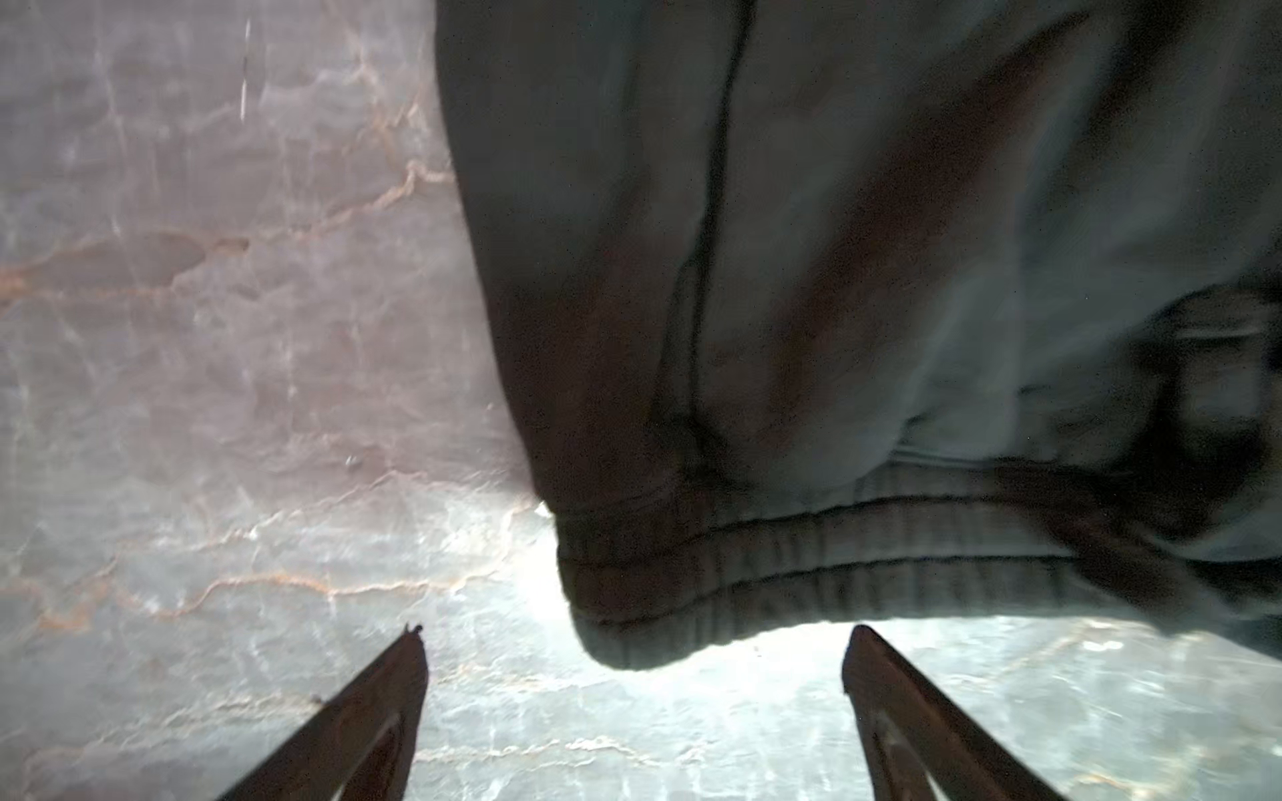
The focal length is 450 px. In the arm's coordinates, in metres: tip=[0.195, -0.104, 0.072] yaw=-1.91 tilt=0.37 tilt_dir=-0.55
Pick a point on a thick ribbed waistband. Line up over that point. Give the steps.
Thick ribbed waistband: pixel (833, 574)
Where the gripper would land: (616, 530)
Gap right in the image ≈ 0.060 m
Gap up in the image ≈ 0.000 m
Image right, in the arm's axes = (cos(yaw), sin(yaw)) = (cos(-1.91), sin(-1.91)) = (-0.333, -0.943)
Image up, in the arm's axes = (-sin(yaw), cos(yaw)) = (0.943, -0.333)
Move = gap right × image right + gap up × image up = 0.060 × (-0.333, -0.943) + 0.000 × (0.943, -0.333) = (-0.020, -0.057) m
Target = tip + move = (0.195, -0.104) + (-0.020, -0.057) = (0.175, -0.161) m
Distance to move = √((-0.020)² + (-0.057)²) = 0.060 m
Already lined up (within 0.02 m)? 0.060 ≥ 0.02, so no
